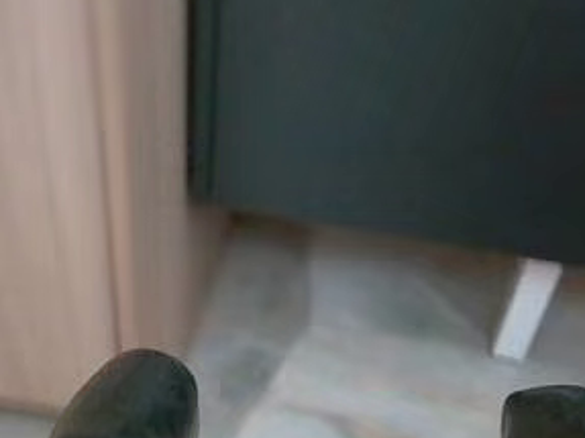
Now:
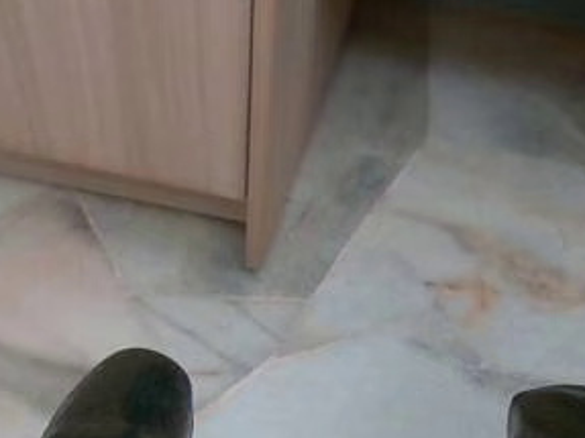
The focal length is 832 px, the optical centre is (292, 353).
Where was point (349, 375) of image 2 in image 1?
out of view
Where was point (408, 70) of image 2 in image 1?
[290, 257]
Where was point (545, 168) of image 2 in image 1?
[423, 350]
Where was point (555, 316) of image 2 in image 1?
out of view
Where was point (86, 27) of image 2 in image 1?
out of view
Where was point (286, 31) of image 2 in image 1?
[150, 267]
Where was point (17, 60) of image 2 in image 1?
out of view
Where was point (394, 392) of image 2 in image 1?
out of view
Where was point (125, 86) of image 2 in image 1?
out of view
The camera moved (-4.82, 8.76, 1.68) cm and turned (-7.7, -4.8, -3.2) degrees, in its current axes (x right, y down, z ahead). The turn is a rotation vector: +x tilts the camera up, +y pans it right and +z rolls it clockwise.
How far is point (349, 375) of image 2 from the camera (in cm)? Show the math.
Match in image 1: out of view, so can't triangulate
Estimated depth ≈ 76.3 cm
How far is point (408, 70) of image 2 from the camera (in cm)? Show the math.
Match in image 1: (290, 257)
Lens distortion: small
With the camera's turn undone = (290, 257) rotated by (7.7, 4.8, 3.2) degrees = (369, 143)
Shift in y = 143 - 70 = 73 px
Pixels from centre = 143 - 353 = -210 px
Depth = (focal length × move down - pixels from centre × move ahead) / shift = (832 × 8.76 - (-210) × 1.68) / 73 = (7288.32 - (-352.8)) / 73 = 7641.12 / 73 = 104.7 cm
